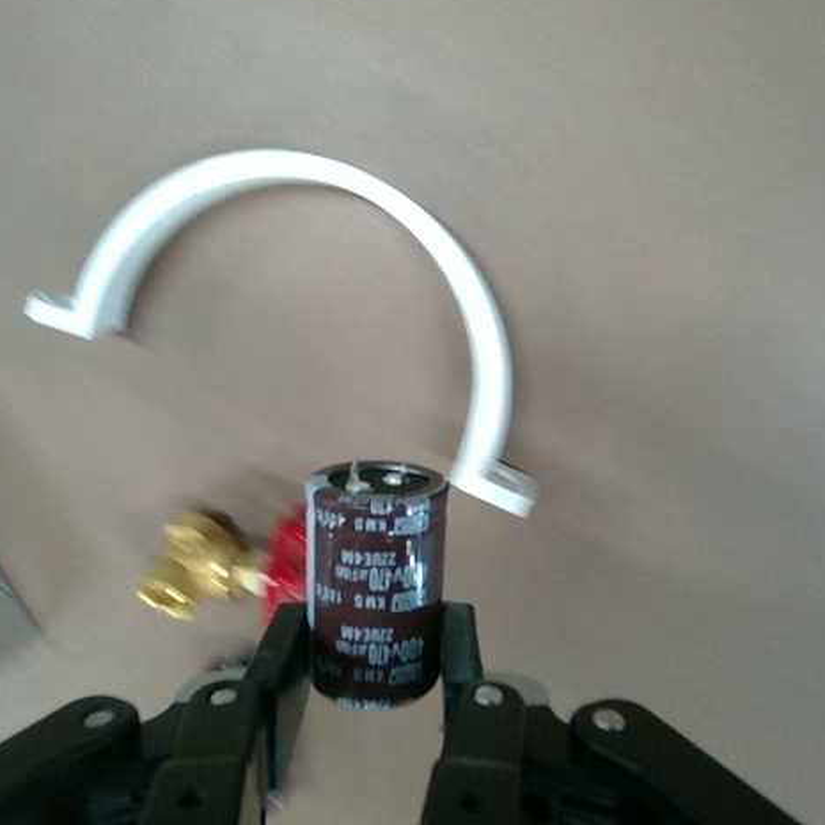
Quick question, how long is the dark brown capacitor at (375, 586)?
5.2 centimetres

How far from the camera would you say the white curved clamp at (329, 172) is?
22.9 centimetres

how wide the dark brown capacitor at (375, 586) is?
2.9 centimetres

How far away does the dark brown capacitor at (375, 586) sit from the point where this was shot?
13.9 centimetres

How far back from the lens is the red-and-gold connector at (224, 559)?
26.2 centimetres

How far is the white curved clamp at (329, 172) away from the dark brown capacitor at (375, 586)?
14.7 centimetres

